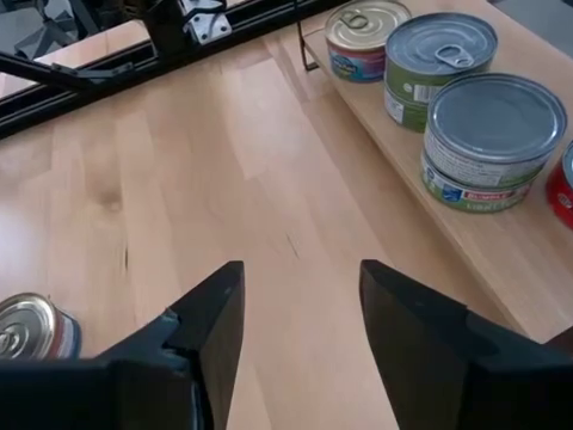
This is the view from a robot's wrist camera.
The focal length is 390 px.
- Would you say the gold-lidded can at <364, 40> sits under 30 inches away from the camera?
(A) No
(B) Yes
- (B) Yes
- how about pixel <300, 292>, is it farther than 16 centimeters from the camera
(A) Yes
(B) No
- (A) Yes
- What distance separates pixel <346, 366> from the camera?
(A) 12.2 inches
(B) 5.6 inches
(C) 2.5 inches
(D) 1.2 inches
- (A) 12.2 inches
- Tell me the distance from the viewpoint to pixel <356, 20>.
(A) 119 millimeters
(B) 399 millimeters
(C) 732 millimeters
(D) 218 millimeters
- (B) 399 millimeters
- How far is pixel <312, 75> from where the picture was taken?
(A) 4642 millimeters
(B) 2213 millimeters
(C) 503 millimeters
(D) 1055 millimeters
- (C) 503 millimeters
